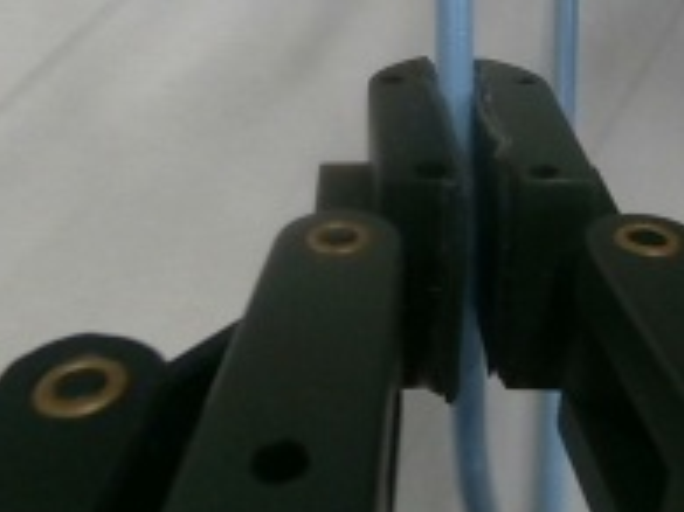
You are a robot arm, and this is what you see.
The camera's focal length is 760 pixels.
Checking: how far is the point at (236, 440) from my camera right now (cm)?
roughly 5.7 cm

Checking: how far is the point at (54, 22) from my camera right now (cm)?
roughly 14.1 cm

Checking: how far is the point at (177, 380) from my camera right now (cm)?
roughly 7.0 cm

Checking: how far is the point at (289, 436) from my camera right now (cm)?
roughly 5.7 cm

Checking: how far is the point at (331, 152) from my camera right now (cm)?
roughly 14.5 cm

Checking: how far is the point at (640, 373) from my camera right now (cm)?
roughly 6.6 cm

